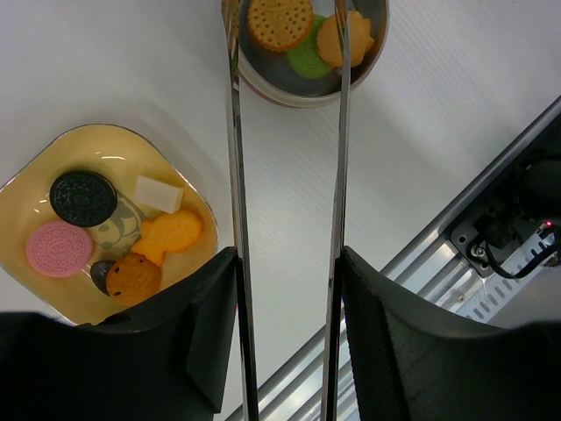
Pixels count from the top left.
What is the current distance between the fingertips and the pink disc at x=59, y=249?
about 214mm
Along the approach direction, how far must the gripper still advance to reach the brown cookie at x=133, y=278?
about 54mm
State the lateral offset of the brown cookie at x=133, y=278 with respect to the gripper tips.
125mm left
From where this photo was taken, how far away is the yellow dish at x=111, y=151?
about 264mm
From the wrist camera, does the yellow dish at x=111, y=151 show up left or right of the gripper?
left
